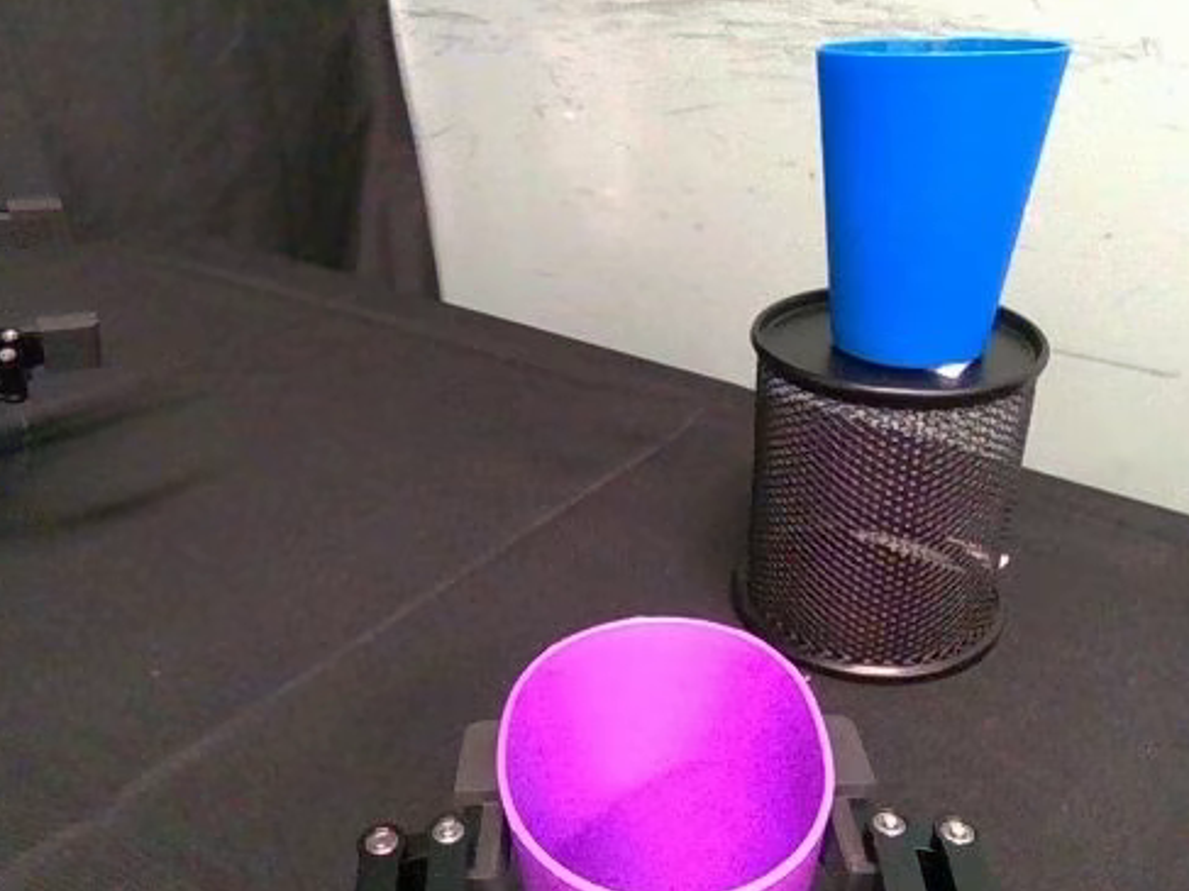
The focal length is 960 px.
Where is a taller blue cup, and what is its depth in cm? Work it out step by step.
Pixel: (936, 123)
Edges: (826, 202), (1024, 202)
Span in pixels = 1024 - 826 = 198 px
Physical span: about 5.0 cm
Depth = focal length * physical span / span in pixels = 960 * 5.0 / 198 = 24.2 cm
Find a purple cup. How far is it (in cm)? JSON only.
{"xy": [665, 740], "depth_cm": 18.1}
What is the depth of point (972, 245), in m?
0.247
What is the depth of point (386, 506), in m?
0.399
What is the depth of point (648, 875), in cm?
21.9
